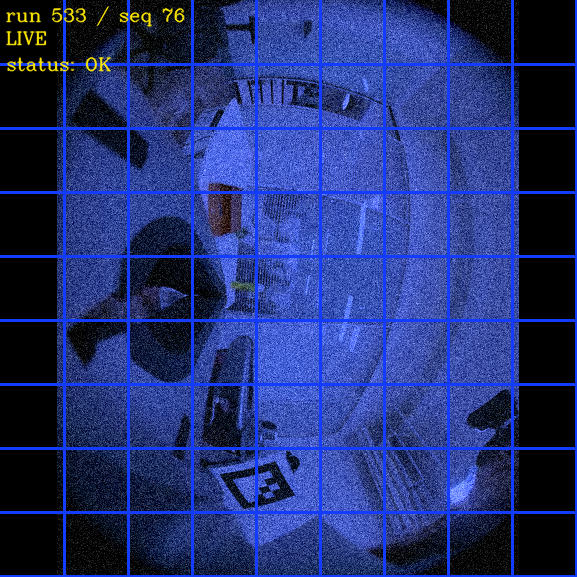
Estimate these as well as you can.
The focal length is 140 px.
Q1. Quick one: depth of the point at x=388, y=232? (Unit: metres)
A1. 1.07 m.

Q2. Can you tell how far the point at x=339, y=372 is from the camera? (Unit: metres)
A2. 1.37 m.

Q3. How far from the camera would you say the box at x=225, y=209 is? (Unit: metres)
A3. 0.62 m.

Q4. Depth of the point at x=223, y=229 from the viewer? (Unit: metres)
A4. 0.66 m.

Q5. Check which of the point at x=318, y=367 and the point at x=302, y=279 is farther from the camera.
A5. The point at x=318, y=367.

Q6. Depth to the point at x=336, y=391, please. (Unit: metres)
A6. 1.45 m.

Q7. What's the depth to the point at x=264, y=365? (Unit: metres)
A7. 1.28 m.

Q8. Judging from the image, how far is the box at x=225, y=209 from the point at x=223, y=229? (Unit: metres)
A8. 0.11 m.

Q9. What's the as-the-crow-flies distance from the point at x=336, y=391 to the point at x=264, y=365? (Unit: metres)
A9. 1.02 m.

